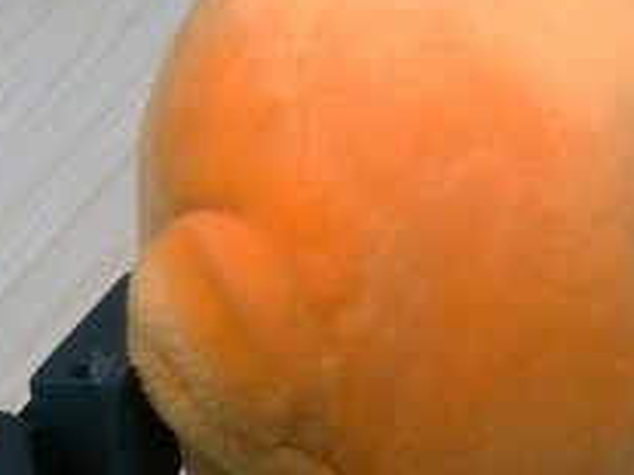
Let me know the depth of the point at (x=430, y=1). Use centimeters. 8
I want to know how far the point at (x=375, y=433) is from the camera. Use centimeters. 7
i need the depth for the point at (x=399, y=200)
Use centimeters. 7
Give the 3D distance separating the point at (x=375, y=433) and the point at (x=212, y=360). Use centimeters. 2
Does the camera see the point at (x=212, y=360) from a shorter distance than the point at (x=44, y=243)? yes
